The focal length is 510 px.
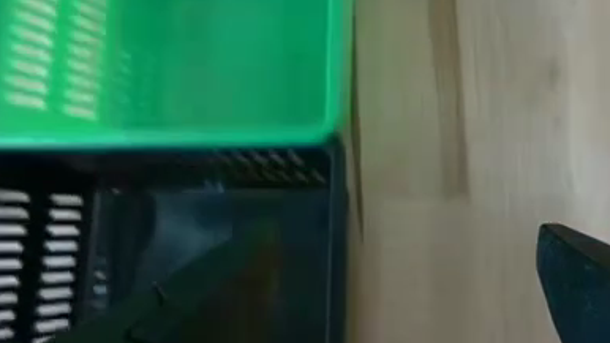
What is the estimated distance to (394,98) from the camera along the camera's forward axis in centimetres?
25.3

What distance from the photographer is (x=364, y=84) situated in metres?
0.259

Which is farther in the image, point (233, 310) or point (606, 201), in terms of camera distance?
point (606, 201)

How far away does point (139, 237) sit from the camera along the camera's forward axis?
271 millimetres

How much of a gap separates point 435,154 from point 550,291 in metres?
0.147

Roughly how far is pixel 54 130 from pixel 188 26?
0.083 m

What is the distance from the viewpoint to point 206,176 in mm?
242

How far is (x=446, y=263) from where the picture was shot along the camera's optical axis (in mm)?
225

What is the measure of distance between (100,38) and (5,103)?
6.0 cm

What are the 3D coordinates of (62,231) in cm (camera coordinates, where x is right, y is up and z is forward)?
(-11.4, -2.8, 25.8)

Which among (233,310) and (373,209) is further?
(373,209)

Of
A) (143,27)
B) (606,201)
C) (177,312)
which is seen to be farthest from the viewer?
(143,27)

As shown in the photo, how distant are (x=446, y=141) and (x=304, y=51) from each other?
0.273ft

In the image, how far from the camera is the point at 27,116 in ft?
0.773

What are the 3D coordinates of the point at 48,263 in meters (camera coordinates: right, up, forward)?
(-0.117, -0.042, 0.251)

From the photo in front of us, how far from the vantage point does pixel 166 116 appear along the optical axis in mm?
274

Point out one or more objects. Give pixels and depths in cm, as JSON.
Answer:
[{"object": "black tray", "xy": [124, 220], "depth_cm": 27.3}]

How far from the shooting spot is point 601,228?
0.669ft
